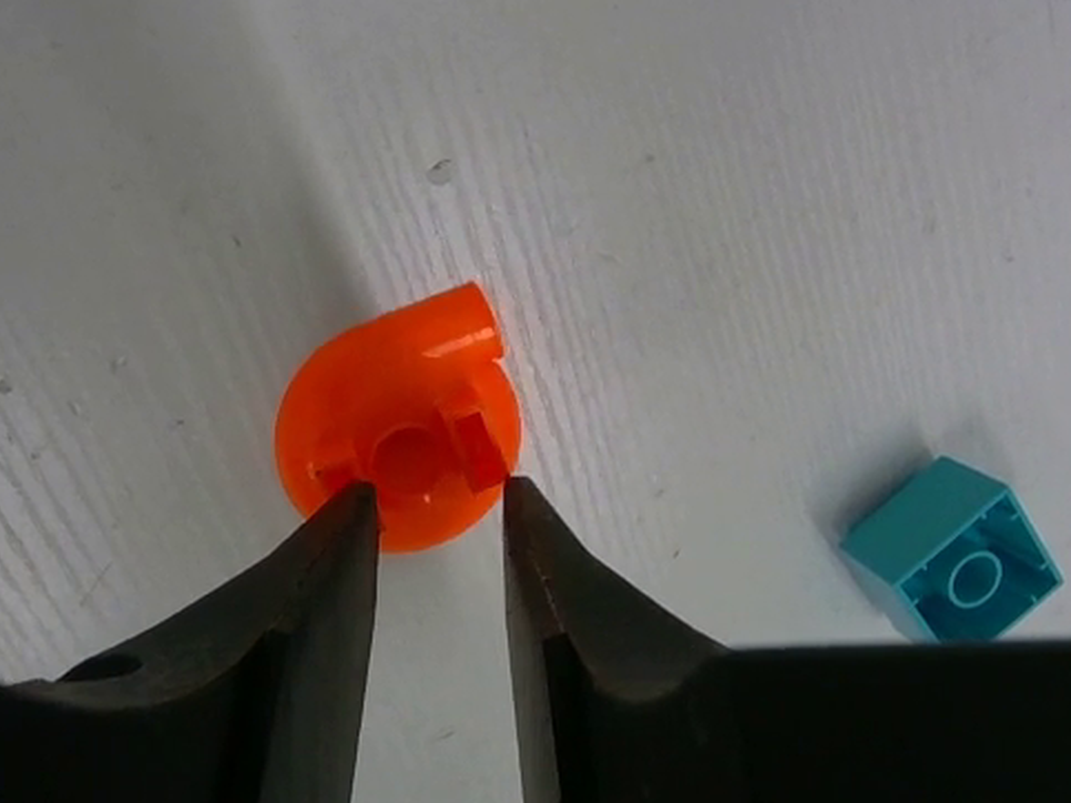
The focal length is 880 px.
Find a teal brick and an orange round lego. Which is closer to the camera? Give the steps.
Teal brick: at (952, 551), depth ≈ 18.3 cm
Orange round lego: at (400, 413), depth ≈ 15.5 cm
Depths: 15.5 < 18.3
Closer to the camera: orange round lego
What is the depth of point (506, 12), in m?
0.152
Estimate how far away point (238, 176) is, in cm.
15.0
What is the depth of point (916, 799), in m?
0.030
